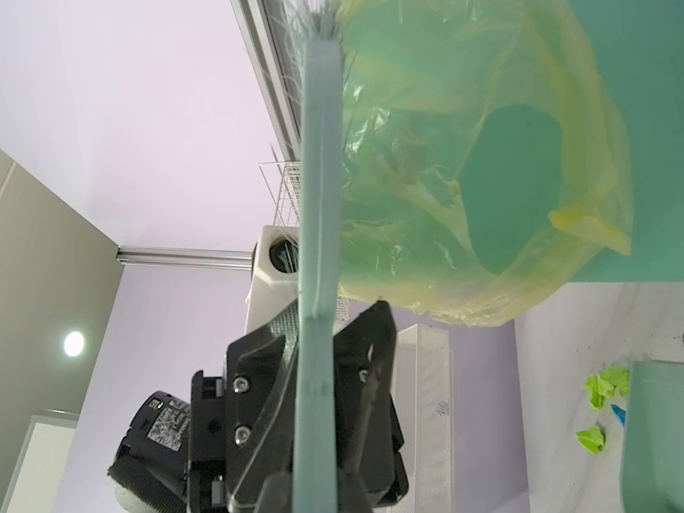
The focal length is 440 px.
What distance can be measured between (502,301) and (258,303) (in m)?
0.165

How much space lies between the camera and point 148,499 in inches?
9.55

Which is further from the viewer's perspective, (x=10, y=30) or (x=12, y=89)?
(x=12, y=89)

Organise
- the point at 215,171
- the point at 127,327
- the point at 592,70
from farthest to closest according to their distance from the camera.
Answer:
the point at 127,327, the point at 215,171, the point at 592,70

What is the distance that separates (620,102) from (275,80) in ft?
1.272

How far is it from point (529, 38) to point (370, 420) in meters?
0.195

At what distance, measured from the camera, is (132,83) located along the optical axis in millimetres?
569

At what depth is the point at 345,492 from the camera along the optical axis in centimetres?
8.5

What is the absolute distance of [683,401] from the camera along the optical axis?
358mm

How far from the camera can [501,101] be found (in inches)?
9.03

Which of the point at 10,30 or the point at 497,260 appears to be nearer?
the point at 497,260

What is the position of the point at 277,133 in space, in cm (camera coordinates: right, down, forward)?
(-9.5, -16.4, 61.3)

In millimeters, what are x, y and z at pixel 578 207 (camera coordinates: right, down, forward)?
(126, -25, 245)

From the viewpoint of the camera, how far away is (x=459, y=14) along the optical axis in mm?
237

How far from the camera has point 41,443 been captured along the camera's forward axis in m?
1.052

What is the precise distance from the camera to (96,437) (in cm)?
89.4

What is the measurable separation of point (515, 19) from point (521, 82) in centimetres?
3.3

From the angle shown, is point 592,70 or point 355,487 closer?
point 355,487

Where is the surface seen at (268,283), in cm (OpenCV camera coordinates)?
(-4.4, 1.5, 25.3)

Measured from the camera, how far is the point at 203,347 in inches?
37.66

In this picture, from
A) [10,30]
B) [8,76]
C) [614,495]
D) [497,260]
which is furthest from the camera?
[8,76]

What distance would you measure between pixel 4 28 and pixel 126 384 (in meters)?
0.681
